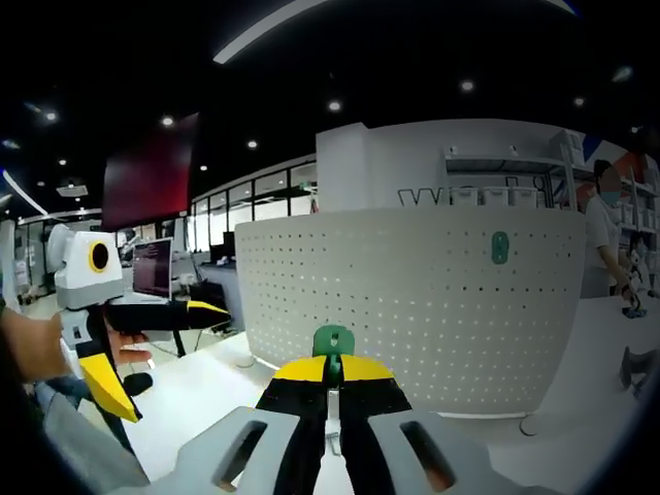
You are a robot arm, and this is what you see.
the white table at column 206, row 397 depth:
344 millimetres
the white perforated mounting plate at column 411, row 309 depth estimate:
310 millimetres
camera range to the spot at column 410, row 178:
2515 millimetres
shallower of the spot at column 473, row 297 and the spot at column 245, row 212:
the spot at column 473, row 297
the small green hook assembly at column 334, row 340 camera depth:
127 millimetres
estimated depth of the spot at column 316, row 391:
71 millimetres
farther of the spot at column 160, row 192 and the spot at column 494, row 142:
the spot at column 494, row 142
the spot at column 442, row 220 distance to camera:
274 millimetres
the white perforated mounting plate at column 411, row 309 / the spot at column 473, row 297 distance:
97 millimetres
